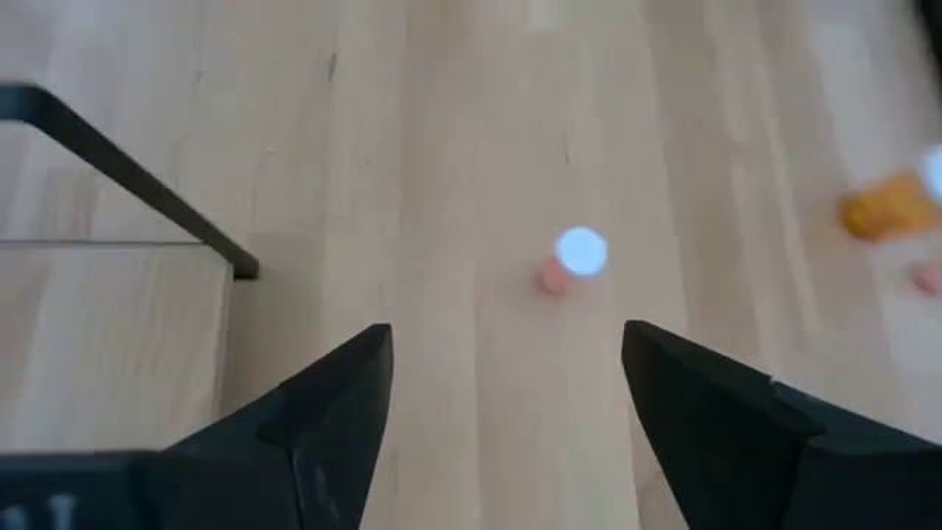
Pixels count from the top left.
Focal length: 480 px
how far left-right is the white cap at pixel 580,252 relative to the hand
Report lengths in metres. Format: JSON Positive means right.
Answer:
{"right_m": 0.046}
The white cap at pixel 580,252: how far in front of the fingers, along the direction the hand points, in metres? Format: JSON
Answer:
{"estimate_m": 0.144}
